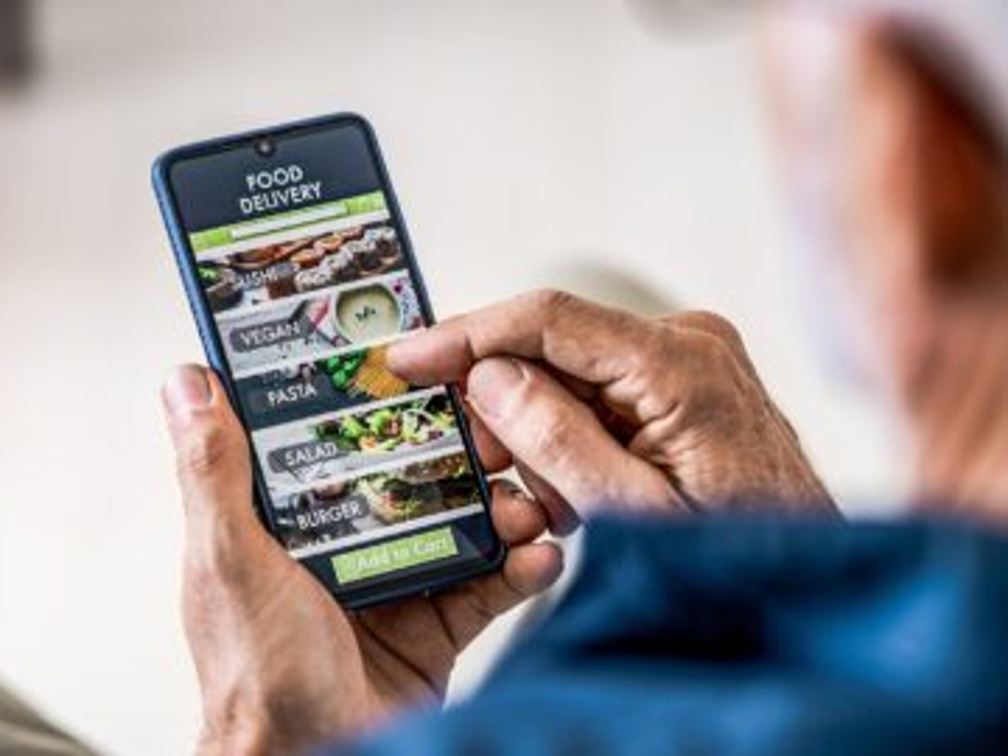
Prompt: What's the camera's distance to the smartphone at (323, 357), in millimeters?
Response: 1004 millimeters.

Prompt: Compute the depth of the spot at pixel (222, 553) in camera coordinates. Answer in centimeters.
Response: 93.2 centimeters.

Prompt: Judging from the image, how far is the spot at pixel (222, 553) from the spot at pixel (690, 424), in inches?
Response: 5.8 inches.

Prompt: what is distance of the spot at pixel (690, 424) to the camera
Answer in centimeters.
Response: 97.5 centimeters.

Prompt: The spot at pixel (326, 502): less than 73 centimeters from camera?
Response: No.

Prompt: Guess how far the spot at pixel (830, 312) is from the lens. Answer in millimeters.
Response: 732 millimeters.

